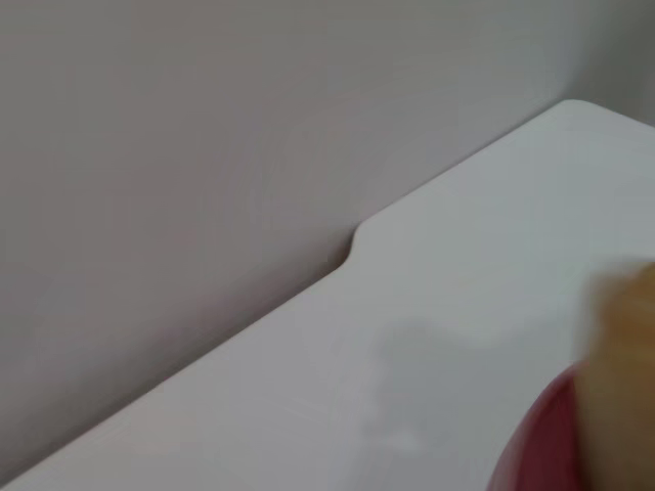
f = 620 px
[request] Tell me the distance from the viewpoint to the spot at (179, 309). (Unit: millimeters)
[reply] I'd say 367 mm.
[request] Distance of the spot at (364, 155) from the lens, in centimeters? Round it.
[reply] That's 44 cm.
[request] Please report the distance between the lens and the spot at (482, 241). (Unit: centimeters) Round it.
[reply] Around 47 cm.
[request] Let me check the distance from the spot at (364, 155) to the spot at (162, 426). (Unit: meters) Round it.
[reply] ~0.22 m
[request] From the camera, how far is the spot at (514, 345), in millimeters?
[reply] 389 mm, roughly.
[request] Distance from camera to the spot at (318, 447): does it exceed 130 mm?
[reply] yep
